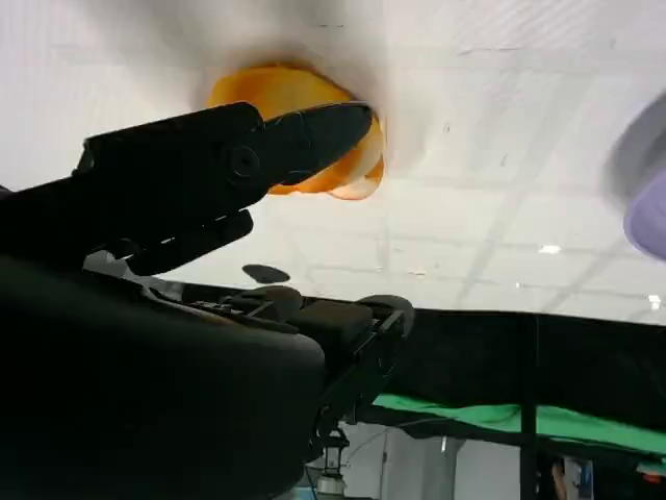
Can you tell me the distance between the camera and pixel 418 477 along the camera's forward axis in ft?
4.950

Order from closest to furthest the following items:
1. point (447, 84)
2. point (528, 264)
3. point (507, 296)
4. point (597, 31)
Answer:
point (597, 31)
point (447, 84)
point (528, 264)
point (507, 296)

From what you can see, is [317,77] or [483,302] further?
[483,302]

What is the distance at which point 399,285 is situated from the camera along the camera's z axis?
17.67 inches

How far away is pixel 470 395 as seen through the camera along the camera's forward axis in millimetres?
707

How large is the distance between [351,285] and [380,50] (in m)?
0.322

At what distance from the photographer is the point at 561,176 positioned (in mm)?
234

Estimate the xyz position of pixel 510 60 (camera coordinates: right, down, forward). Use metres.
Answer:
(0.074, -0.081, 0.170)

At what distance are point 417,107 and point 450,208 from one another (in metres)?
0.103

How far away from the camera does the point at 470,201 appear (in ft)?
0.904

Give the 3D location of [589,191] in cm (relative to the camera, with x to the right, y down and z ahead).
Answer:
(15.4, -3.8, 24.4)

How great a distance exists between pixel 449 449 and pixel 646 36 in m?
1.636

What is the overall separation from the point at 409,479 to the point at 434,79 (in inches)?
64.30

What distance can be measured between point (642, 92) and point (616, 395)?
707mm

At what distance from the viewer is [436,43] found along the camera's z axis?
0.549 feet

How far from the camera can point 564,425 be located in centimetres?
73.4

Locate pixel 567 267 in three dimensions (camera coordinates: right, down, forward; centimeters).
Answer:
(20.0, 1.1, 34.6)

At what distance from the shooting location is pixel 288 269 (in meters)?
0.452

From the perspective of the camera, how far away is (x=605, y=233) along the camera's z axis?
0.940 feet

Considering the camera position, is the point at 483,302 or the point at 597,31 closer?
the point at 597,31

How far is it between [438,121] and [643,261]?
0.229m

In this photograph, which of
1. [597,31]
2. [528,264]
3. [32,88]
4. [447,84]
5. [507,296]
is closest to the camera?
[597,31]

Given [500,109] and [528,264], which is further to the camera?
[528,264]
